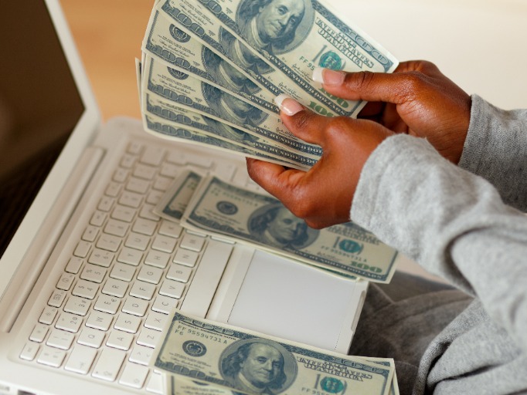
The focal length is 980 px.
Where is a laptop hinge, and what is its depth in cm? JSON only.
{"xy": [45, 243], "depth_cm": 69.6}
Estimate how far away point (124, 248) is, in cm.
70.1
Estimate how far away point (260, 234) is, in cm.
72.2
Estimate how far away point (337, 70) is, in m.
0.698
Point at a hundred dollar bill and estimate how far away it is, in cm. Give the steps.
Position in the image: (287, 231)
Opposite edges: (191, 200), (393, 266)
Apparent size = sqrt((393 - 191)**2 + (266 - 200)**2) = 213 px
Actual size ~ 15.8 cm
Distance from the camera = focal length * actual size / apparent size = 980 * 15.8 / 213 = 72.7 cm
